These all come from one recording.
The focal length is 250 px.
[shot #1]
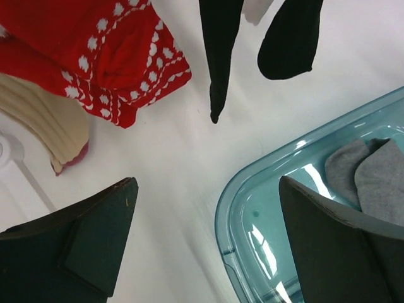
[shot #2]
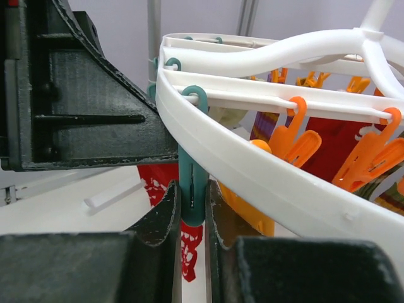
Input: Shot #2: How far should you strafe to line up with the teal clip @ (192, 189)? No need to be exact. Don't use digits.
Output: Left by one millimetre
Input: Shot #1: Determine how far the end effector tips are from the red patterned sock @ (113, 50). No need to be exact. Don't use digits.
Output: One hundred twenty-six millimetres
